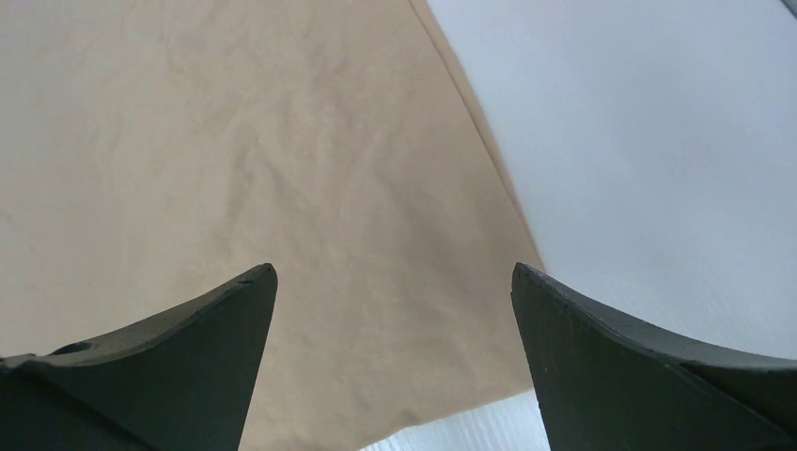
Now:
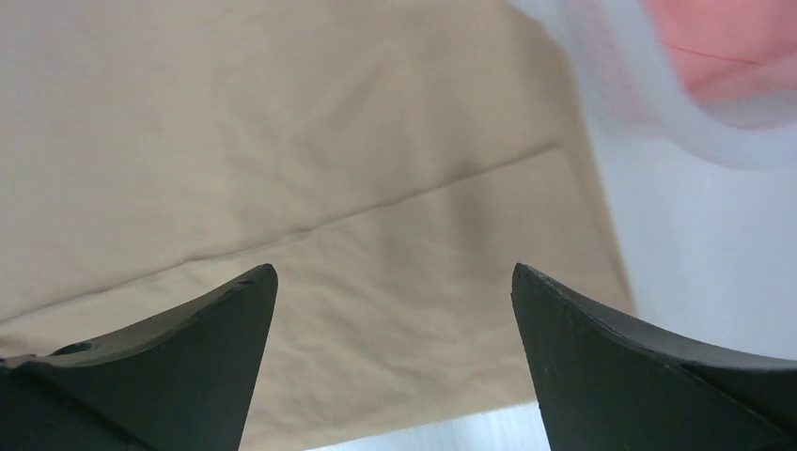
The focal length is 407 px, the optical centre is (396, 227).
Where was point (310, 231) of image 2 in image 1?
[202, 99]
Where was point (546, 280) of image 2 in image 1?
on the gripper
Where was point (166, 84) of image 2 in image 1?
[90, 27]
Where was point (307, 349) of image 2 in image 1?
[208, 190]
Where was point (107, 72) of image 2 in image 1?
[48, 32]
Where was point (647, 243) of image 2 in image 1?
[476, 25]
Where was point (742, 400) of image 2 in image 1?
on the gripper
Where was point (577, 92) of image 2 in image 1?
out of view
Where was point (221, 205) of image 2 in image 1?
[135, 100]
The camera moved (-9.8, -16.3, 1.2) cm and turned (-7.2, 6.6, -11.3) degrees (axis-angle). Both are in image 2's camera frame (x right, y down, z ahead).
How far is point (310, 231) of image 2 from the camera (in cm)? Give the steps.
Match in image 1: (202, 99)
Lens distortion: small
Corrected for the turn = (202, 99) rotated by (7.2, -6.6, 11.3) degrees = (166, -16)
Disparity in y = -16 - 231 = -247 px
Pixels from centre = -16 - 227 = -243 px
Depth = (focal length * move down - pixels from centre * move ahead) / disparity = (407 * (-16.3) - (-243) * 1.2) / (-247) = (-6634.1 - (-291.6)) / (-247) = -6342.5 / (-247) = 25.7 cm
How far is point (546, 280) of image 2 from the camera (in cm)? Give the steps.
Match in image 1: it moves with the camera, so can't triangulate
Depth ~ 12.2 cm
